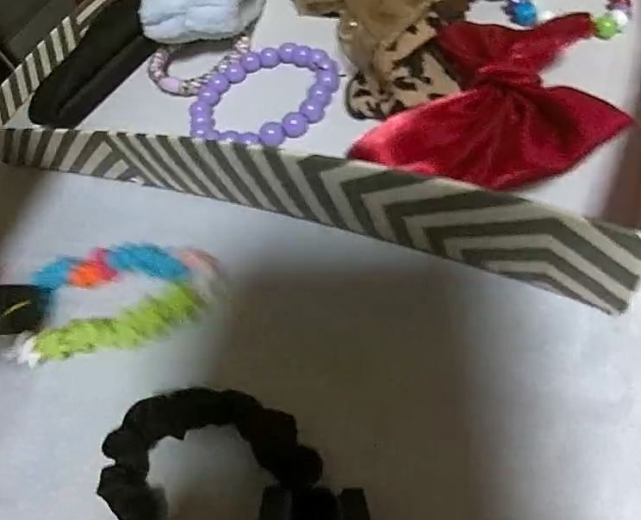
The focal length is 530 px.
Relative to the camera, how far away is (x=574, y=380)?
121 mm

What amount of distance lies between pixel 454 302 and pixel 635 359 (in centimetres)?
5.3

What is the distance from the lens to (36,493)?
149mm

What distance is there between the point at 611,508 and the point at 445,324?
2.59 inches

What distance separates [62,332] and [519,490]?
0.530 feet

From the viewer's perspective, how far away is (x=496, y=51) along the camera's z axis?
0.169 metres

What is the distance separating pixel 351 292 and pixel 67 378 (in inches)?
4.17

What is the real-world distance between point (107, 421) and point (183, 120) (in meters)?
0.138

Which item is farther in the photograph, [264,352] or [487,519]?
[264,352]

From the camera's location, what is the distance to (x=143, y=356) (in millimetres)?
165

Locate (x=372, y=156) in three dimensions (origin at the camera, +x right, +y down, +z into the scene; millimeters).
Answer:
(16, -33, 162)

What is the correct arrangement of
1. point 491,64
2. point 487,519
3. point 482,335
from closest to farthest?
point 487,519
point 482,335
point 491,64

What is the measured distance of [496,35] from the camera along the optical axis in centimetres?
17.9

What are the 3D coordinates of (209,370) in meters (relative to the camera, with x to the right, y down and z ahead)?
(-0.033, 0.033, 0.154)

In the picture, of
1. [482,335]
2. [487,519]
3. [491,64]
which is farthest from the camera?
[491,64]

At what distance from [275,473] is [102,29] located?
258mm

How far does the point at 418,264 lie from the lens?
15.3 centimetres

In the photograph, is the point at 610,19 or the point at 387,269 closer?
the point at 387,269

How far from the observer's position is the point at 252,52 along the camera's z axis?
23.3 centimetres

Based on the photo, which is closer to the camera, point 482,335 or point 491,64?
point 482,335

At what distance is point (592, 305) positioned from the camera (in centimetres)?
13.0

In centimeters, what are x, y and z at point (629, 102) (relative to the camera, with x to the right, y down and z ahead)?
(11.1, -6.4, 16.5)

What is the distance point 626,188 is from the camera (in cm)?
14.4
